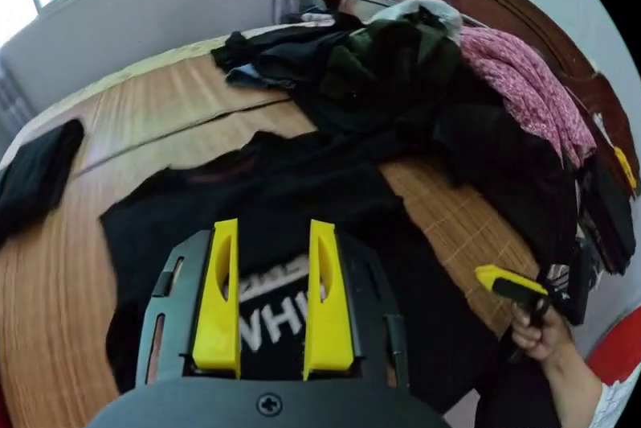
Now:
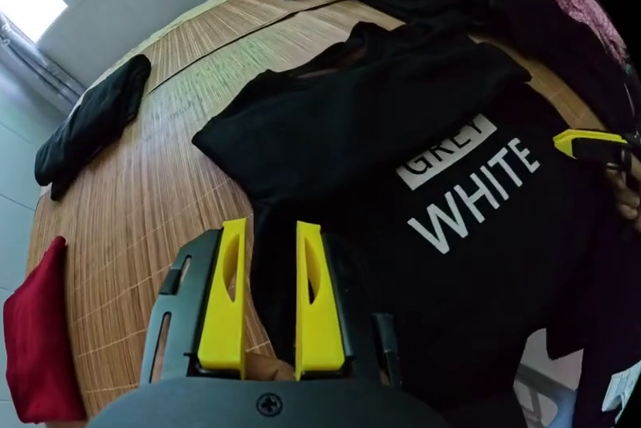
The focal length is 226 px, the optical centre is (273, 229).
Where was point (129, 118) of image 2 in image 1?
[52, 205]
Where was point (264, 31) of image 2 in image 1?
[192, 133]
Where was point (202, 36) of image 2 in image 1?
[137, 113]
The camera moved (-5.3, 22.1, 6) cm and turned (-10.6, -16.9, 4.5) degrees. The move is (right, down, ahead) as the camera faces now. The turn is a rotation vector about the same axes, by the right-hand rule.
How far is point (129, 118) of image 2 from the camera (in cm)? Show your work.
Match in image 1: (52, 205)
Lens distortion: too large to triangulate
Depth by eye ~ 59.3 cm
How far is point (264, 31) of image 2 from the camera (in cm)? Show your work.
Match in image 1: (192, 133)
Lens distortion: too large to triangulate
Depth by eye ~ 54.2 cm
